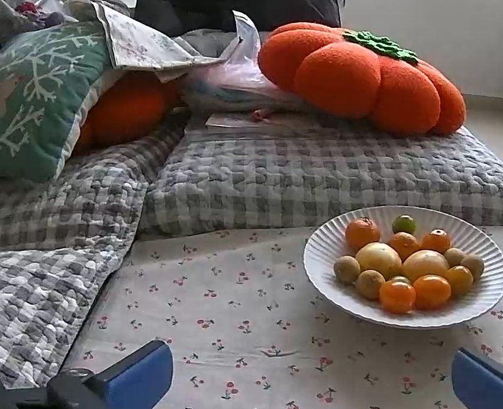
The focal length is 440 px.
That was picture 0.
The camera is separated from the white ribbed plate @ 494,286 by 38cm.
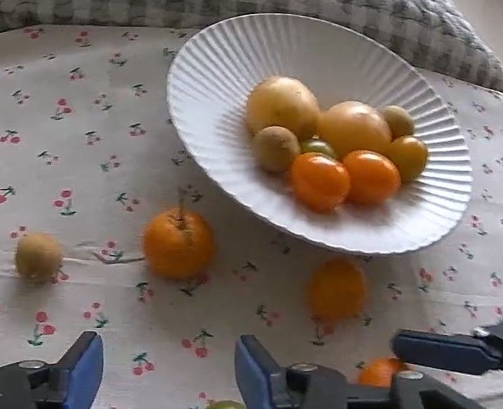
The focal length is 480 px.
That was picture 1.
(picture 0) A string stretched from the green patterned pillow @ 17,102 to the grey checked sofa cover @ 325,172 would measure 46cm.
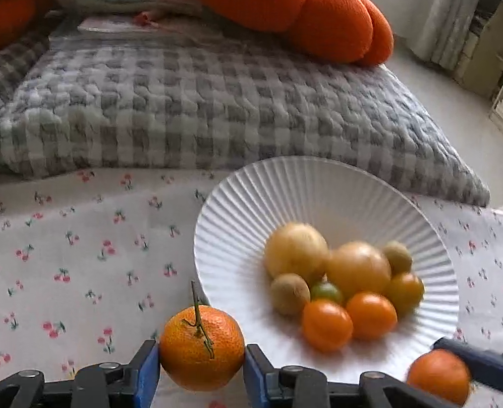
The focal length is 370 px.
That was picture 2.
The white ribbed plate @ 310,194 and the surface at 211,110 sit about 12cm from each other.
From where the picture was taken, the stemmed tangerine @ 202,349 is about 13cm away.
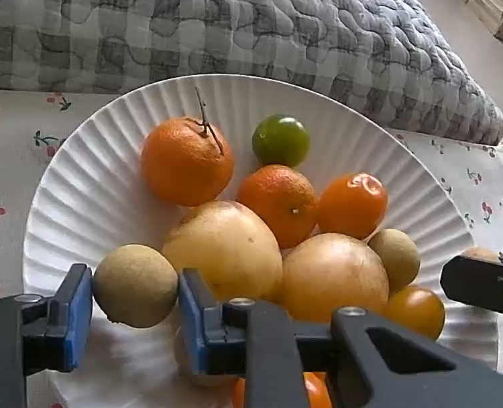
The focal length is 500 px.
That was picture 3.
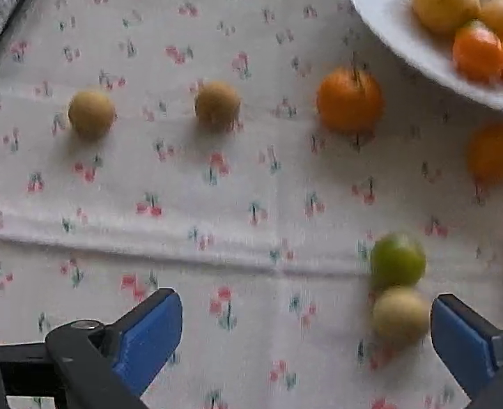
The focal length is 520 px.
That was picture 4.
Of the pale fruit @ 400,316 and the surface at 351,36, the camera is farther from the surface at 351,36.
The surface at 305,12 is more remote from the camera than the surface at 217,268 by 10cm.
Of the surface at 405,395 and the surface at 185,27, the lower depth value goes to the surface at 405,395.
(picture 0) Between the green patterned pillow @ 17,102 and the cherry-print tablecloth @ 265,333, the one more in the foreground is the cherry-print tablecloth.
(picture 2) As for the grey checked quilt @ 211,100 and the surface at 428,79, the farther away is the surface at 428,79.
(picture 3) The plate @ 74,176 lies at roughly 19cm from the camera.
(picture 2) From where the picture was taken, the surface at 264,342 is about 21cm away.
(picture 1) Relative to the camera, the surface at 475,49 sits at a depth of 46cm.
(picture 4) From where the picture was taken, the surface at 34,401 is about 21cm away.
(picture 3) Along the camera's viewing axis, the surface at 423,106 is 35cm out.
